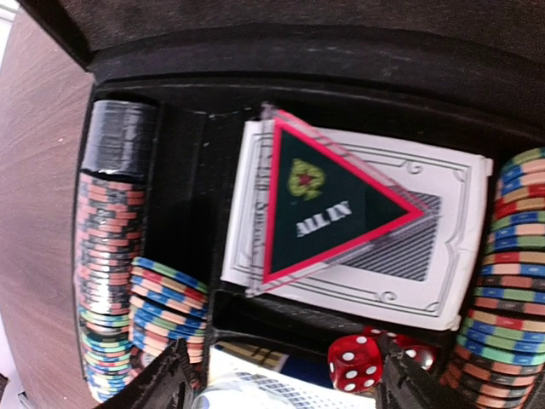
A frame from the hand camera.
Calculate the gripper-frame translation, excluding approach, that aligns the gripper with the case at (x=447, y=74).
The offset is 5.2cm right and 9.4cm up.
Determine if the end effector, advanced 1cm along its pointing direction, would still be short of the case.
yes
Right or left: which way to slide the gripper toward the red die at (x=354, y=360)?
I'd say right.
